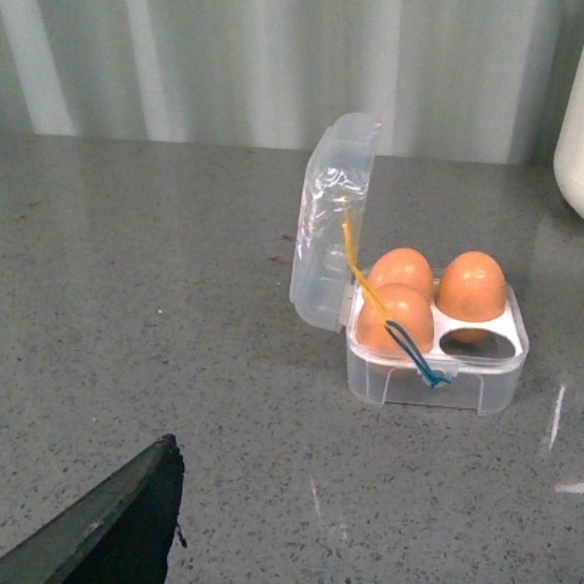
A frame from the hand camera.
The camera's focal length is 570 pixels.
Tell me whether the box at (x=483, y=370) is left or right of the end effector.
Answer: Right, as far as I can tell.
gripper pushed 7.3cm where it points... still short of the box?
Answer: Yes
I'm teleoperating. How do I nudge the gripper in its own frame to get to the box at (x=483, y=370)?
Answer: Move the gripper 5.4cm right, 9.5cm down and 17.2cm forward.
